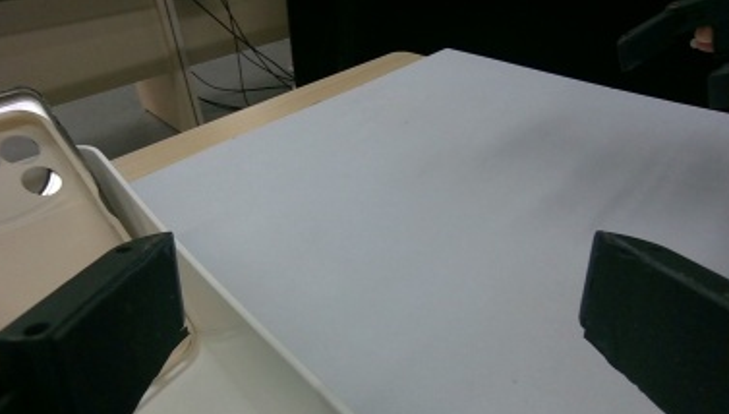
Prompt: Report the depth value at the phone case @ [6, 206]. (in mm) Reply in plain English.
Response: The distance from the camera to the phone case @ [6, 206] is 216 millimetres.

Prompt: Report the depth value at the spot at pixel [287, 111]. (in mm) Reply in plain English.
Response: The distance from the camera to the spot at pixel [287, 111] is 553 millimetres.

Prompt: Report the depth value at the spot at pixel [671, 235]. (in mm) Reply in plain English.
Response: The distance from the camera to the spot at pixel [671, 235] is 334 millimetres.

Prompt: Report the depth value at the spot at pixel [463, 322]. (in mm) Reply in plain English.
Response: The distance from the camera to the spot at pixel [463, 322] is 267 millimetres.

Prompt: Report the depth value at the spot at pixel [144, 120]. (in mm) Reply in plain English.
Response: The distance from the camera to the spot at pixel [144, 120] is 1970 millimetres.

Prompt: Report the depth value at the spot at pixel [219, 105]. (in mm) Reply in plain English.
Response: The distance from the camera to the spot at pixel [219, 105] is 2001 millimetres.

